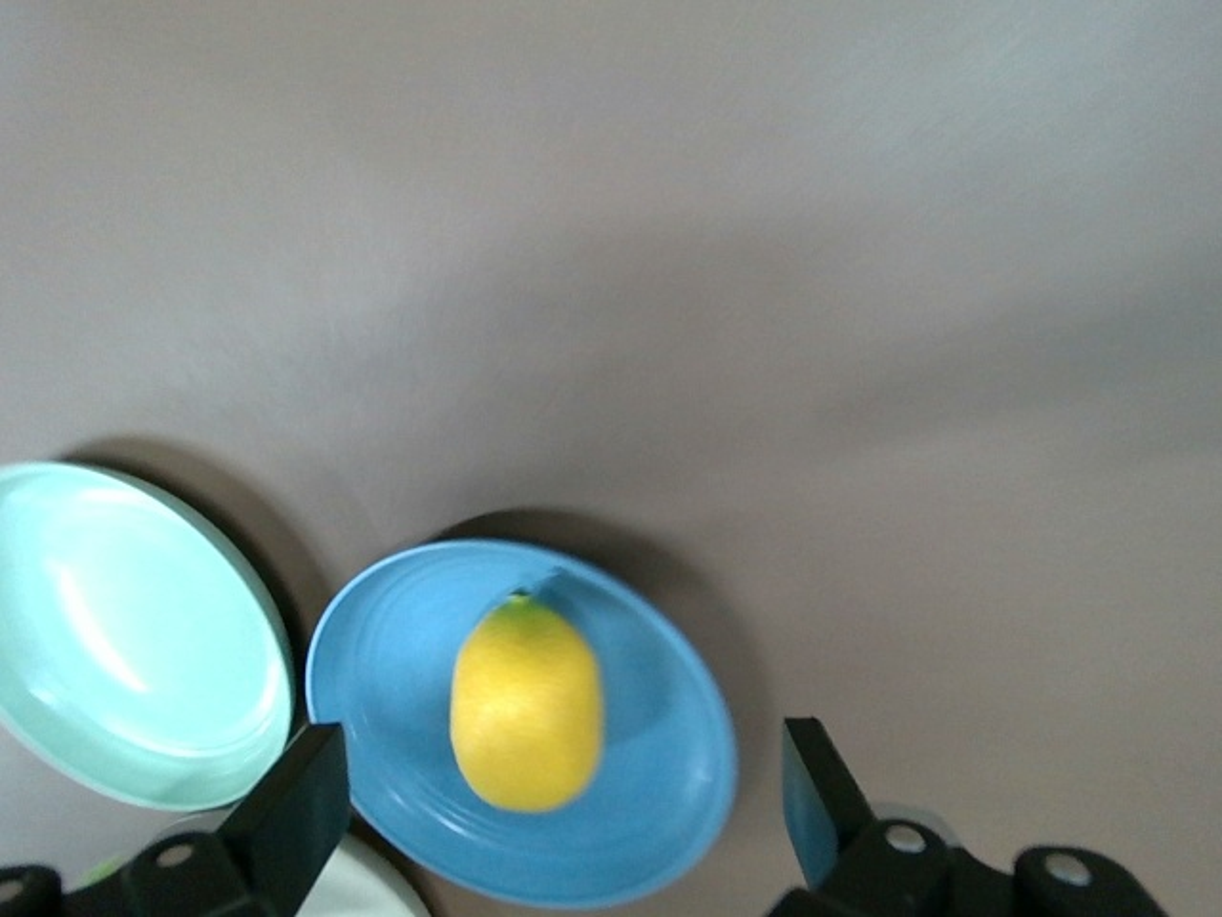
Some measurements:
**Question:** What should the robot do to move the lemon seen at x=526, y=703 to where the blue plate seen at x=661, y=810 is? Give the distances along the camera's left/right, up/down and forward/back.
1: left 56 mm, up 67 mm, forward 54 mm 2: left 56 mm, down 67 mm, forward 54 mm 3: right 56 mm, up 67 mm, forward 54 mm 4: right 56 mm, down 67 mm, forward 54 mm
**Answer:** 4

**Question:** Is the lemon too wide to fit between the fingers when they open to 30 mm?
1: Yes 2: No
**Answer:** 1

